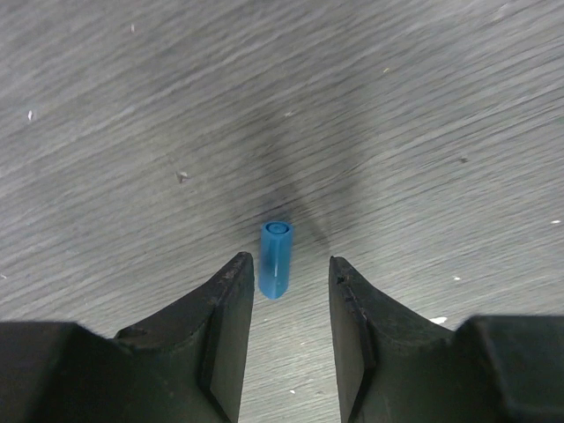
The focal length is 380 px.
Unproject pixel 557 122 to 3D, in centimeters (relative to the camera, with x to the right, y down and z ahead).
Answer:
(9.7, -3.1, 12.9)

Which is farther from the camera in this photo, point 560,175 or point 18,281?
point 18,281

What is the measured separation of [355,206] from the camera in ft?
0.481

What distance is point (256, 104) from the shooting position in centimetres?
12.8

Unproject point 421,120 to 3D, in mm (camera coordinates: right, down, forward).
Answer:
(48, -32, 130)

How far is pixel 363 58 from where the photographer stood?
12.1cm

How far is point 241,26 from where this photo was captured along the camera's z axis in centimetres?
11.7

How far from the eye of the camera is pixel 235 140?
0.135 meters

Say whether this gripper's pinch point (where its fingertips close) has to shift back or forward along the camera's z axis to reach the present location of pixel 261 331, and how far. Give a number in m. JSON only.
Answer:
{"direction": "forward", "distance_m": 0.031}

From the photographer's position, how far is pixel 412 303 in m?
0.171

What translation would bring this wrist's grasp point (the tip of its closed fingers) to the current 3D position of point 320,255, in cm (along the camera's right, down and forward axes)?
(1.3, -0.1, 0.9)

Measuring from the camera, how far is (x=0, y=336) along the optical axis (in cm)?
3.4

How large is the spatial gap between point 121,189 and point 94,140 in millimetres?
20

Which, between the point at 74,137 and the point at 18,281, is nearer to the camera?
the point at 74,137

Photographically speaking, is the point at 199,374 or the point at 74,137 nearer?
the point at 199,374

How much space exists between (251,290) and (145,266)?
51 millimetres

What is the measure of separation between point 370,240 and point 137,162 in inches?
3.72

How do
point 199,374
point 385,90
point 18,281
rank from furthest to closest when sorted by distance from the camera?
point 18,281, point 385,90, point 199,374

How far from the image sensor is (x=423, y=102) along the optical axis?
12.7 cm

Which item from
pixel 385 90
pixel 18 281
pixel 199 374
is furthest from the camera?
pixel 18 281

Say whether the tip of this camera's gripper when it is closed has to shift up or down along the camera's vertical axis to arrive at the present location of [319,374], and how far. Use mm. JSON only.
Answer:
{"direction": "down", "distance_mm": 65}

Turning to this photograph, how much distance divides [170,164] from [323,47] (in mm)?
67

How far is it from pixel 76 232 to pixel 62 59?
2.61 inches

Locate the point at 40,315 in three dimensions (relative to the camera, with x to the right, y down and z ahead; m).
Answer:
(-0.111, 0.048, 0.177)

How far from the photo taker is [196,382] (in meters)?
0.064

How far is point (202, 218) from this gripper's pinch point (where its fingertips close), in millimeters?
38

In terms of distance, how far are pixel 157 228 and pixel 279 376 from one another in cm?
10.2
